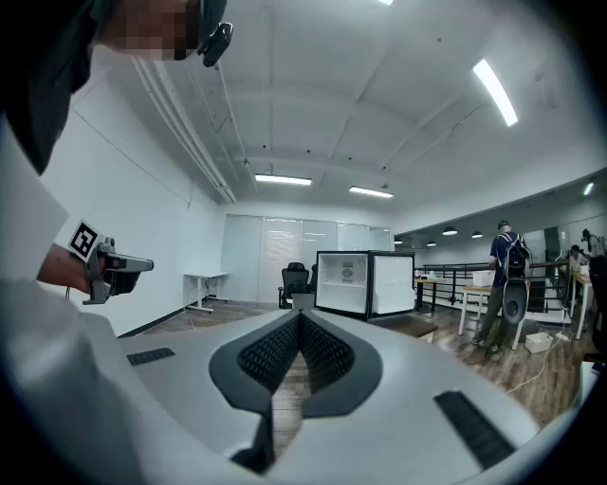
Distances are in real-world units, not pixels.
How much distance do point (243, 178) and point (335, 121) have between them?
9.813ft

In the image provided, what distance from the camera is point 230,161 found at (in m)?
3.059

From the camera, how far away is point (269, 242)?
3920 mm

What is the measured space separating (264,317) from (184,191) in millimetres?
3325

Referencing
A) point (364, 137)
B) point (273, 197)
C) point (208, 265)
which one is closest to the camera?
point (364, 137)

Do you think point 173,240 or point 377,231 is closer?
point 173,240

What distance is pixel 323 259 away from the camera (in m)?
1.200

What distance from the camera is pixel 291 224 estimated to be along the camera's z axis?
13.568 ft

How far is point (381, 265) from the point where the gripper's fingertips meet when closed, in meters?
0.980

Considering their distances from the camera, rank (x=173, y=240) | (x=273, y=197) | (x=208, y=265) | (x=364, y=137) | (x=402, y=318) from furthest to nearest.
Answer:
(x=273, y=197) > (x=208, y=265) > (x=364, y=137) > (x=173, y=240) > (x=402, y=318)

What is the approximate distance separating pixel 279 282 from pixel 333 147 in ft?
12.007

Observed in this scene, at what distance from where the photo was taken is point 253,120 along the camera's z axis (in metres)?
2.283

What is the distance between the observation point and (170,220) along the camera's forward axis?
1951mm

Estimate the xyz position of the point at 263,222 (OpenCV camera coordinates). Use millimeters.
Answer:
(-1133, -552, 4017)

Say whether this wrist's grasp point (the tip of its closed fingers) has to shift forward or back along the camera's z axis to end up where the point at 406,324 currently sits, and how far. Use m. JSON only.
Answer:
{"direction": "forward", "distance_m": 0.640}

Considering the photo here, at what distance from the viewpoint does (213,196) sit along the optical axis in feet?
11.523

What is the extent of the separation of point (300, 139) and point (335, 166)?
1101 millimetres

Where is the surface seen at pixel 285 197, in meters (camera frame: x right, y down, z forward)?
(-0.512, -1.350, 4.283)

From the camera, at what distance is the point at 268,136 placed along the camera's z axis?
2.662 m

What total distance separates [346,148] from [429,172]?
2.407 metres

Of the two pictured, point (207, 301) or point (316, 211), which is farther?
point (316, 211)

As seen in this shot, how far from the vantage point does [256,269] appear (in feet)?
12.155

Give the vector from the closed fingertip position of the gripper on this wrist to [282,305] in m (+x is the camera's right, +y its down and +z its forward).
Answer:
(-0.345, 1.058, 2.230)

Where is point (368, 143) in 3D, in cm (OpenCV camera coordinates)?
(150.5, -223.9, 273.1)

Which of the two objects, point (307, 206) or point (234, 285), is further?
point (307, 206)

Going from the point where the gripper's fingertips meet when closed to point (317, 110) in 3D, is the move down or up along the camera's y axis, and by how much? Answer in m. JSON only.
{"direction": "up", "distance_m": 2.467}

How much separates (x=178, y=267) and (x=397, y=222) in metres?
6.060
